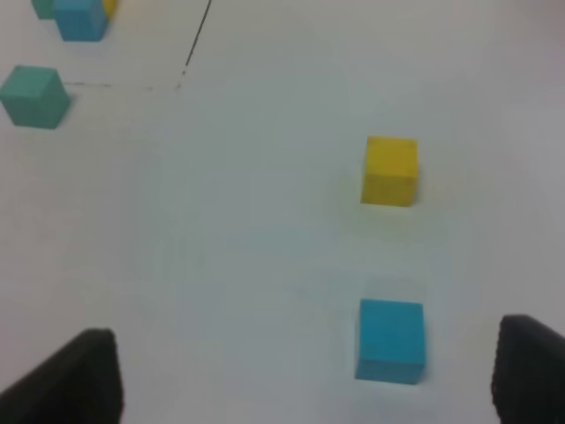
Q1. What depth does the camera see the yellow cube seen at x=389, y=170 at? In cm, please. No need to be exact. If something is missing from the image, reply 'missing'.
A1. 41 centimeters

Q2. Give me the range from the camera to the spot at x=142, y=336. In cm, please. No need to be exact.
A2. 36 centimeters

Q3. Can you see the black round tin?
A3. No

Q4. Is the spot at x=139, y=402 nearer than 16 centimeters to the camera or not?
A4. No

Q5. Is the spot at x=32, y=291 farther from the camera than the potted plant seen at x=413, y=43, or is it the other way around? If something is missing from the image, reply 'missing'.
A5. missing

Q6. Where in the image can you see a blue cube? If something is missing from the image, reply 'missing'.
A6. x=389, y=339

